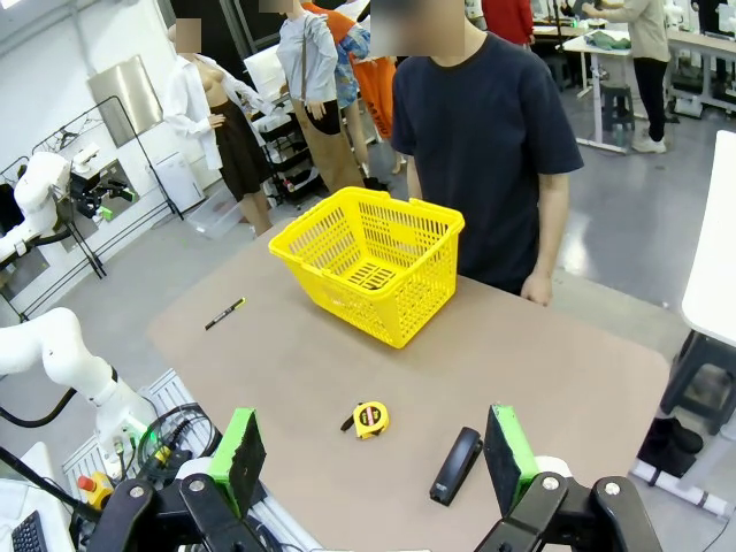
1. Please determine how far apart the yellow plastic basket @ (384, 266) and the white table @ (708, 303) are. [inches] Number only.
29.9
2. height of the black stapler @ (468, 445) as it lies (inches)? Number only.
2.2
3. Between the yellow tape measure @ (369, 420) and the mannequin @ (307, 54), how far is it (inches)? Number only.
76.2
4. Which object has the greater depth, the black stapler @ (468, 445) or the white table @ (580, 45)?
white table
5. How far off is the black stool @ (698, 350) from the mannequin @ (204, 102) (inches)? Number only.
100.9
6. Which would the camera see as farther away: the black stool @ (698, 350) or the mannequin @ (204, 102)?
mannequin
